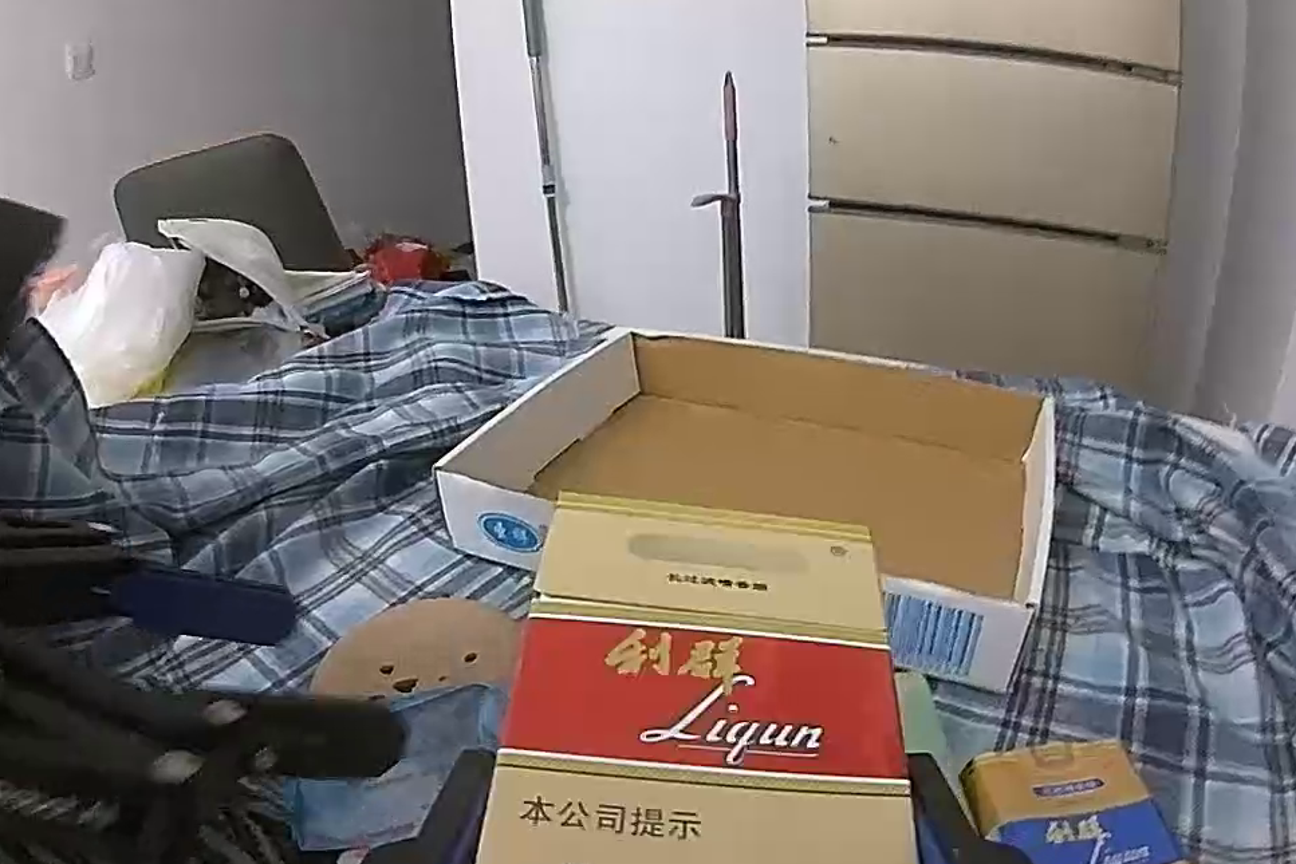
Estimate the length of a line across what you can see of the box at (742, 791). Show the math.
Real span ≈ 5.4 cm
Endpoints: (497, 764), (912, 811)
Span in the image = sqrt((912 - 497)^2 + (811 - 764)^2) = 418 px
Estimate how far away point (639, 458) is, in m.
0.42
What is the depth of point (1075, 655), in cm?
28.7
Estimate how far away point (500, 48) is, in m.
1.56
